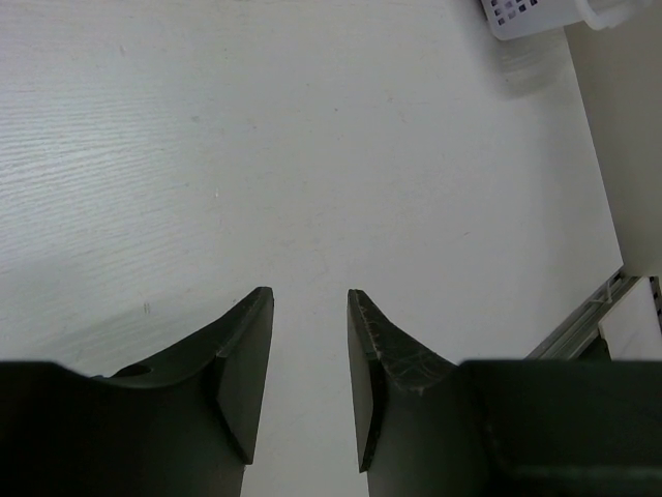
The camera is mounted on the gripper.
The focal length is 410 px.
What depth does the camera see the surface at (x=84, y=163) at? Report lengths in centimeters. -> ~21.9 cm
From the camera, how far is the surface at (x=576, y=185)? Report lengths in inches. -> ~21.5 in
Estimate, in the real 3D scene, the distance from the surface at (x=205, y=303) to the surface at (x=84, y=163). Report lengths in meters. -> ~0.103 m
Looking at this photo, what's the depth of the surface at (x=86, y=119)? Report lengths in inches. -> ~8.7 in
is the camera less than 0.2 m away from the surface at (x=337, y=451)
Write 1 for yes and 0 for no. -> 0
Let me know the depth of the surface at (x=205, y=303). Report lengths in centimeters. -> ~25.0 cm
